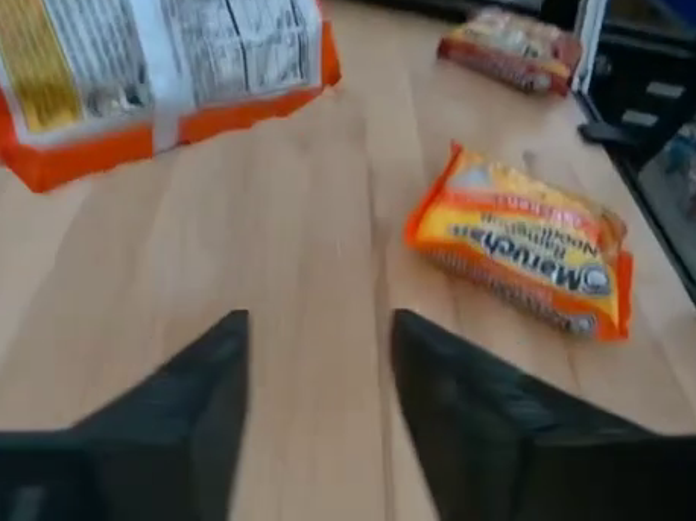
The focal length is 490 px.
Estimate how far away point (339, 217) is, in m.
0.33
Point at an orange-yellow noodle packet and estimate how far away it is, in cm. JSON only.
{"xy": [508, 231], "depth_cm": 30.3}
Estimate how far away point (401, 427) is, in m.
0.24
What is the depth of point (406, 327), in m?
0.10
